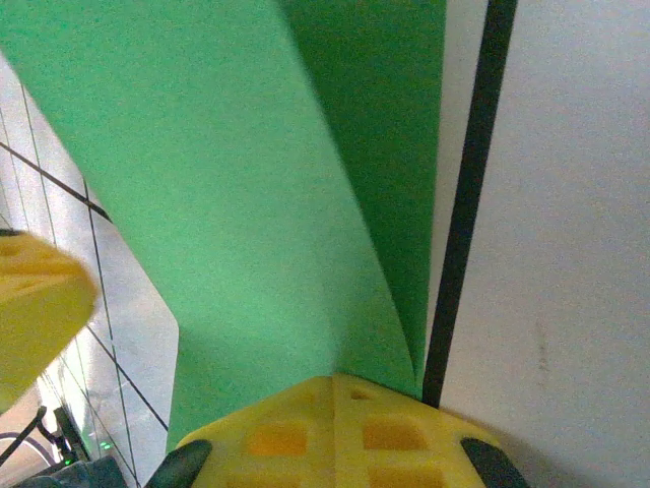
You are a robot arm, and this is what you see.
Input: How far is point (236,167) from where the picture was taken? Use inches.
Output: 3.6 in
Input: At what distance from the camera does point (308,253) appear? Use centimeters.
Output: 8.4 cm
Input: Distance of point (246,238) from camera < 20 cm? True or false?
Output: True
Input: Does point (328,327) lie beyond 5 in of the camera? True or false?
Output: False
